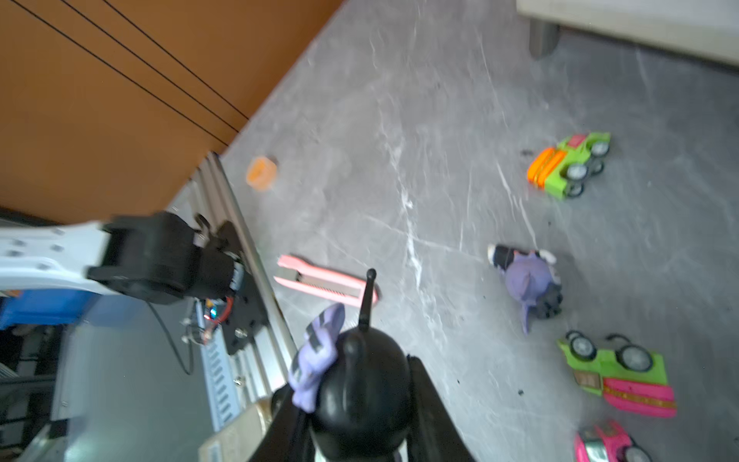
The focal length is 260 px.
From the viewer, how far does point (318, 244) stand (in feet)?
1.081

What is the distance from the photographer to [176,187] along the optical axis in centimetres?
56.1

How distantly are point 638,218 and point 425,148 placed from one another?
18.5 centimetres

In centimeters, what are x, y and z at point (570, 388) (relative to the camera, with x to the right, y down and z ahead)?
(14.3, 10.5, 17.5)

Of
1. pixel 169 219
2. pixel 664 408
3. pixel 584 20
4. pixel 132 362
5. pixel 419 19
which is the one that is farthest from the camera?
pixel 132 362

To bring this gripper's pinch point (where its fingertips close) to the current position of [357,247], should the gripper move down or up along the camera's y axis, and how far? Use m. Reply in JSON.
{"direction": "up", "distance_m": 0.025}

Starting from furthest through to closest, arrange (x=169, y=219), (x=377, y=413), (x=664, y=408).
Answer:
(x=169, y=219) > (x=664, y=408) > (x=377, y=413)

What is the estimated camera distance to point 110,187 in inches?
19.57

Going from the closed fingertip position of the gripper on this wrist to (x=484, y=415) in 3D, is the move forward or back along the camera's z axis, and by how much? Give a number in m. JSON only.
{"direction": "forward", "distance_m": 0.099}

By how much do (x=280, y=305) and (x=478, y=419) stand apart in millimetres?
236

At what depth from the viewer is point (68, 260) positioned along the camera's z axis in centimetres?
24.9

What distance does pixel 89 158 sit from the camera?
1.496ft

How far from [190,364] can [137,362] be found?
0.511 feet

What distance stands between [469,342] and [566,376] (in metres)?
0.064

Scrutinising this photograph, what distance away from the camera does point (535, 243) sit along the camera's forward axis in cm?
21.3

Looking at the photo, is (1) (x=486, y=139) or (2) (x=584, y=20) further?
(1) (x=486, y=139)

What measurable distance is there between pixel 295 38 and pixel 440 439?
24.40 inches

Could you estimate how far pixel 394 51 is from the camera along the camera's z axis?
1.241 ft

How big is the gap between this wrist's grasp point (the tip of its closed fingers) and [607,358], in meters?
0.159

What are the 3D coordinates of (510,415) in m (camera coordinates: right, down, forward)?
(0.108, 0.129, 0.186)

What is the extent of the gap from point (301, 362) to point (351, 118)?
35.4cm

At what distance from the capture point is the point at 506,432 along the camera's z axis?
184mm

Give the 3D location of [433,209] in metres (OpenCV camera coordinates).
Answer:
(0.075, -0.014, 0.267)

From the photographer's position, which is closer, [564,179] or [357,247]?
[564,179]

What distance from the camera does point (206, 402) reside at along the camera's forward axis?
1.094 ft

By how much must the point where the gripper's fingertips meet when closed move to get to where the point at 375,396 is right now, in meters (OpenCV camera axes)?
(0.005, -0.008, -0.026)

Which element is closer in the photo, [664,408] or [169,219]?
[664,408]
